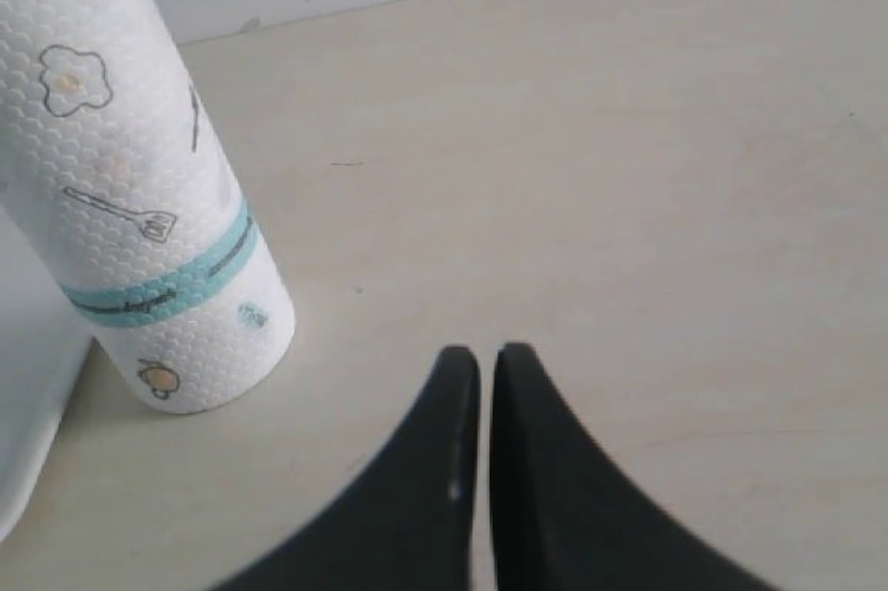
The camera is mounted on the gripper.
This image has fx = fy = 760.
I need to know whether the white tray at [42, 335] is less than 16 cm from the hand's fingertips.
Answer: No
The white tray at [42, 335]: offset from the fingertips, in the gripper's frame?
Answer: 22.6 cm left / 13.1 cm down / 24.3 cm forward
